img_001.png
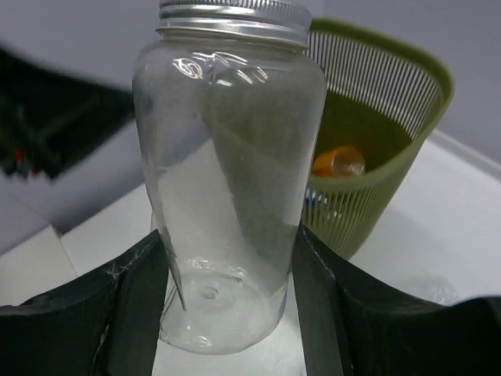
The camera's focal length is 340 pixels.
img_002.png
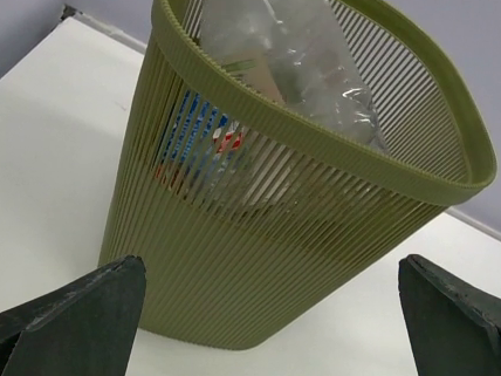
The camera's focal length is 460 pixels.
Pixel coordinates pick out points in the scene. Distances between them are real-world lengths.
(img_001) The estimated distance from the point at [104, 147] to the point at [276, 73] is 61 cm.
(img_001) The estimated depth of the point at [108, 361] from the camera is 8 cm.
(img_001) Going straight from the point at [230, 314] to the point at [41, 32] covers 51 cm.
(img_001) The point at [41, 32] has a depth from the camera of 46 cm.
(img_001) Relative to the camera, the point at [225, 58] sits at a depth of 10 cm.
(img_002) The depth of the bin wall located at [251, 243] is 32 cm.
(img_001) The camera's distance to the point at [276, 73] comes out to 11 cm.
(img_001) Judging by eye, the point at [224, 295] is 14 cm from the camera.
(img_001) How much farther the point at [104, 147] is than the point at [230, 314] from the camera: 51 cm.
